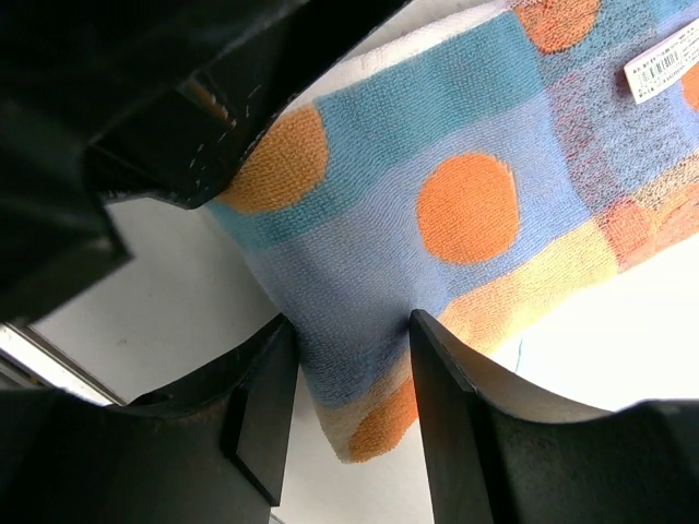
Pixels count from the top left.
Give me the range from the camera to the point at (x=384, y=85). approx. 13.4 cm
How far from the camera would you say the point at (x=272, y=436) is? approx. 10.2 cm
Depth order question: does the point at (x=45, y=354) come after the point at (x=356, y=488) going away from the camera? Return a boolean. false
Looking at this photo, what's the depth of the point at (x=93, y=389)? approx. 14.8 cm
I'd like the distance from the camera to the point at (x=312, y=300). approx. 13.2 cm
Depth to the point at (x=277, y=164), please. approx. 11.7 cm
